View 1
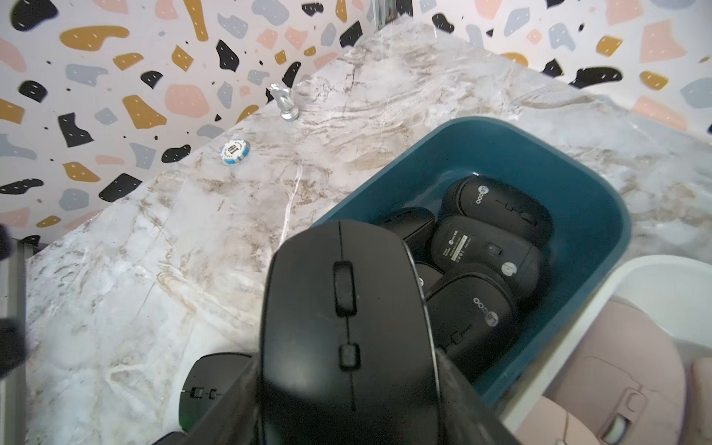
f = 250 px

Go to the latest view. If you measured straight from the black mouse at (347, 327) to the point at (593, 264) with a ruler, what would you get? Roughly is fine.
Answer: about 20 centimeters
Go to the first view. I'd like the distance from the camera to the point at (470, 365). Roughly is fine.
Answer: about 17 centimeters
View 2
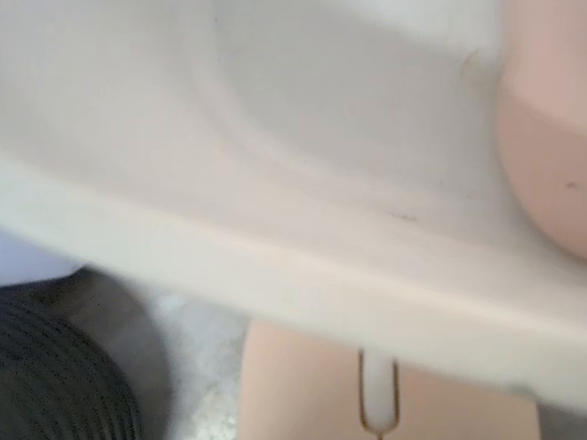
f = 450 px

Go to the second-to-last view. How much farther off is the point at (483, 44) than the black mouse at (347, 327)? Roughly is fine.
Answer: about 34 centimeters
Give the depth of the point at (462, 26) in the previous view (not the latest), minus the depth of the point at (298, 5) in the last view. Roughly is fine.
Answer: 33 centimeters
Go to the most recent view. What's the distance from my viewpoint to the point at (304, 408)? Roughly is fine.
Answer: about 8 centimeters
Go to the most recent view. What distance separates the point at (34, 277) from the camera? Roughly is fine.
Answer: about 11 centimeters
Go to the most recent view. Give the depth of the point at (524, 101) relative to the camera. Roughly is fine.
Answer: about 7 centimeters
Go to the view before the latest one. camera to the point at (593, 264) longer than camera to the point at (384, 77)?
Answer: no
